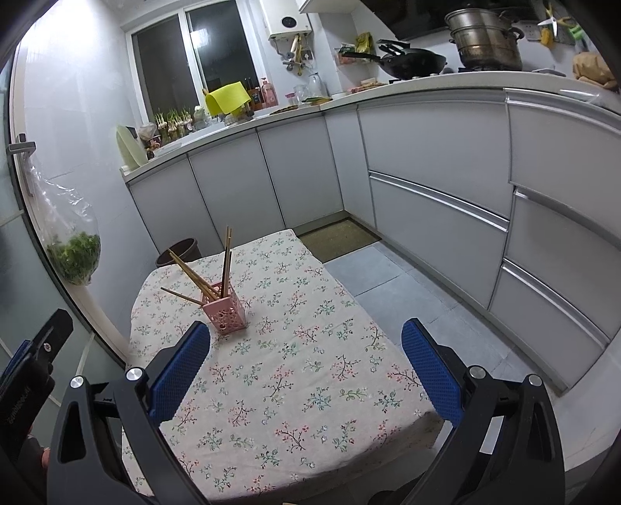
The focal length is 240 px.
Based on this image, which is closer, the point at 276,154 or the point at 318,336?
the point at 318,336

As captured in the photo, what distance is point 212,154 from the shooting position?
1.10 metres

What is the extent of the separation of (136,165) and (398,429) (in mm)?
1556

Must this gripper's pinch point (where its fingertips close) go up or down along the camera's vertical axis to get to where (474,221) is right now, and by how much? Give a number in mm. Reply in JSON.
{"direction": "up", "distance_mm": 138}

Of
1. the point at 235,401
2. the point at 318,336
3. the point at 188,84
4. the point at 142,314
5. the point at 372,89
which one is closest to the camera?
the point at 235,401

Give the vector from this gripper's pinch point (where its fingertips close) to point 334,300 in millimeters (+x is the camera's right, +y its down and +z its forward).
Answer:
(59, 59, 388)

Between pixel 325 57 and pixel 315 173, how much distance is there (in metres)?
0.94

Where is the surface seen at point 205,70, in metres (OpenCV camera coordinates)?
(-0.799, -1.470, 1.324)

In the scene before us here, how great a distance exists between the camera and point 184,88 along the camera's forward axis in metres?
1.32

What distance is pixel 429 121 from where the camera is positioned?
553 millimetres

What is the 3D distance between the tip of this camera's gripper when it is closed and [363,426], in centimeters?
26.2

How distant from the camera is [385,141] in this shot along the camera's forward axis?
80.7 centimetres

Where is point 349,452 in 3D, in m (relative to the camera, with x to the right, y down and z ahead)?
(0.059, 0.267, 0.242)

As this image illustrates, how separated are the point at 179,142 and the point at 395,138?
1.46m

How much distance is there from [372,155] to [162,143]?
4.906ft

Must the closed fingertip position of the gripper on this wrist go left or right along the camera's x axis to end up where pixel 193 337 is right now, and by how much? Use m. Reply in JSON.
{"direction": "left", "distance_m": 0.053}

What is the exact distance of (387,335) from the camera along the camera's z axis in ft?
2.46

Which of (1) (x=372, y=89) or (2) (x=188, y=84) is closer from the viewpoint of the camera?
(1) (x=372, y=89)

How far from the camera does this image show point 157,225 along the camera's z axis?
3.808 ft

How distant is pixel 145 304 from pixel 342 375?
646 millimetres

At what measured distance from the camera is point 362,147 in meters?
0.98

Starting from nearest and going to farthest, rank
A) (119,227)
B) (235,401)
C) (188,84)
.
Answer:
(235,401)
(119,227)
(188,84)

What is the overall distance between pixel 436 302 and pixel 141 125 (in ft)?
7.15

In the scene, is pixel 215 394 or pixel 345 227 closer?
pixel 215 394

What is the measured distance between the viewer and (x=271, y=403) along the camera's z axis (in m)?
0.34

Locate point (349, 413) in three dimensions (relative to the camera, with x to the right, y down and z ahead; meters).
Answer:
(0.064, 0.232, 0.296)

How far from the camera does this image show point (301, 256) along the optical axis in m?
0.71
